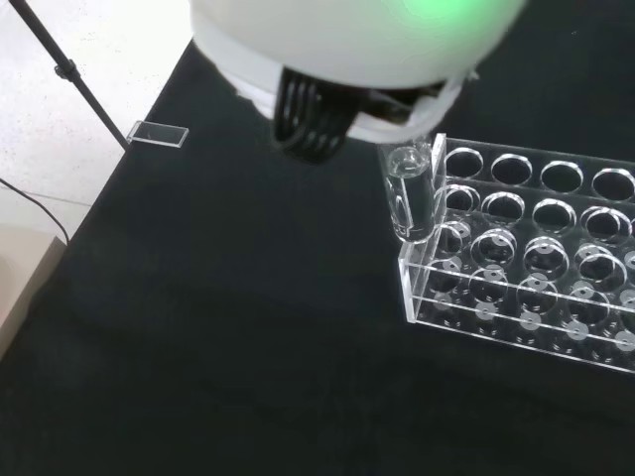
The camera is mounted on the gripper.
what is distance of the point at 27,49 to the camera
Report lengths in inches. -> 73.2 inches
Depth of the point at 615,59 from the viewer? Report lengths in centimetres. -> 42.6 centimetres
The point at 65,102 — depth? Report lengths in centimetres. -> 169.6 centimetres
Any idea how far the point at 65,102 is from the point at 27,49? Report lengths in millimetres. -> 317 millimetres
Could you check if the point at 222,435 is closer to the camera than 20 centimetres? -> No
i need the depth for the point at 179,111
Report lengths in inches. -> 18.8 inches
